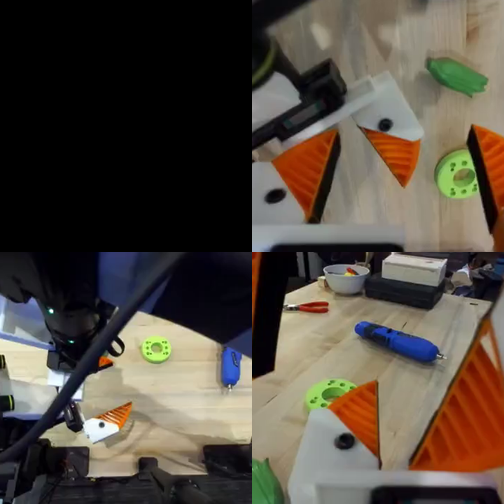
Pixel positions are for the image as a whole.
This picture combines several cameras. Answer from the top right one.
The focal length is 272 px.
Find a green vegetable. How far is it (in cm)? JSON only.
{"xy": [456, 76], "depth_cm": 35.7}
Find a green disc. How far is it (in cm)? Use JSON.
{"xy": [459, 174], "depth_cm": 46.3}
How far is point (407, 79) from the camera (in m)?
0.38
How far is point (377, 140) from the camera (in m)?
0.21
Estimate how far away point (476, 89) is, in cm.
37.6
